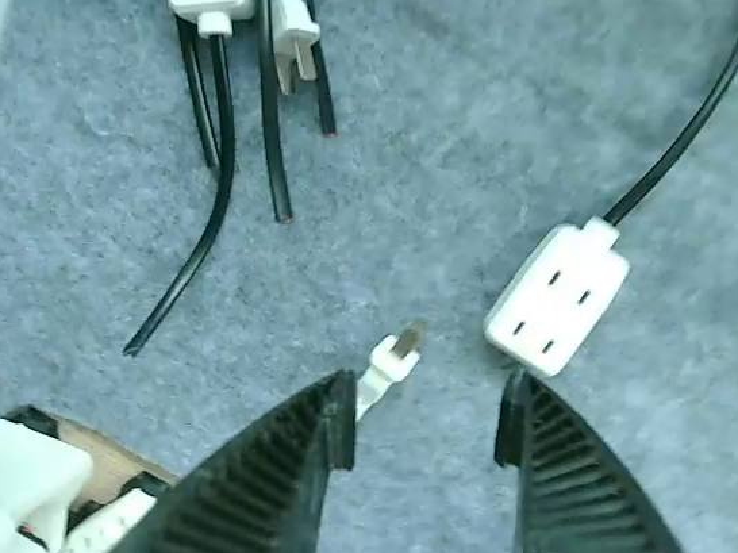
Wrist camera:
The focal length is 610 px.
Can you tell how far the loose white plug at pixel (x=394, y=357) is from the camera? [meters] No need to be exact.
0.22

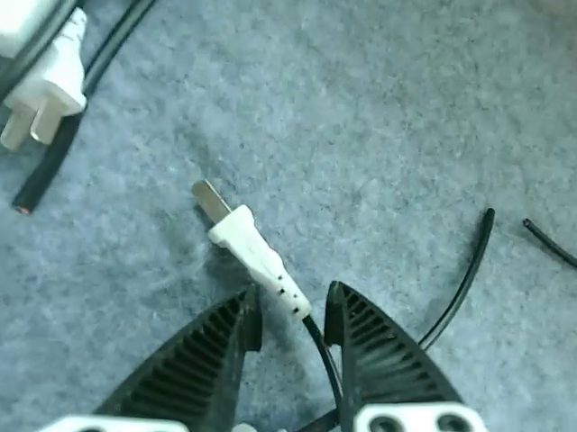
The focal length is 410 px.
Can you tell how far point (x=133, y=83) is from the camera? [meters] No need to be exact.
0.15

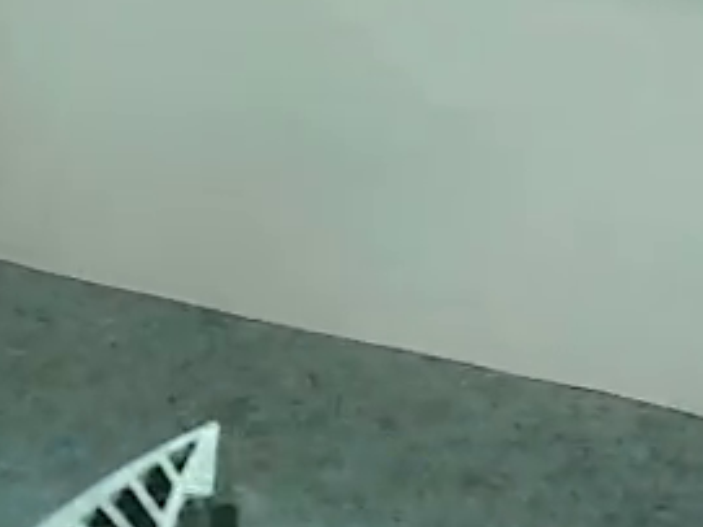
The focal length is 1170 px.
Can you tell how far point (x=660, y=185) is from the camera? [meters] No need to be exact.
0.45

